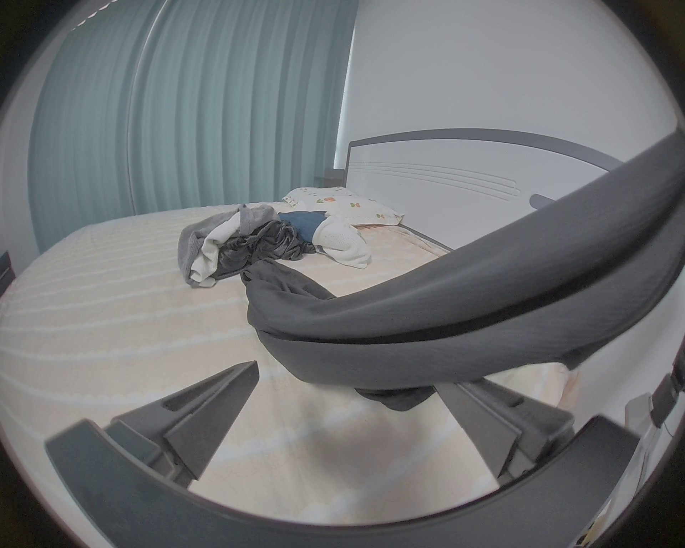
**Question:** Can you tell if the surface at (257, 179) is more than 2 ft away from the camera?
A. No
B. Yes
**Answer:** B

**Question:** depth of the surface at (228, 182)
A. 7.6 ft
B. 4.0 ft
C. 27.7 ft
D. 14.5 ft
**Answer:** B

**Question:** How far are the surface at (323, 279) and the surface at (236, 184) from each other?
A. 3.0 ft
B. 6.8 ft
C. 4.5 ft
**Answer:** C

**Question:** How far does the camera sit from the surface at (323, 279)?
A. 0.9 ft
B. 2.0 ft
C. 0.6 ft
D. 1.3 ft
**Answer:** D

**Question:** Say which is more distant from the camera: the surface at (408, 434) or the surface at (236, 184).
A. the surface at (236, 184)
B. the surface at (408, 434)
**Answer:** A

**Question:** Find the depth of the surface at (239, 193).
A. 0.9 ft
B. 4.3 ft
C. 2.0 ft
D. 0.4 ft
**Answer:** B

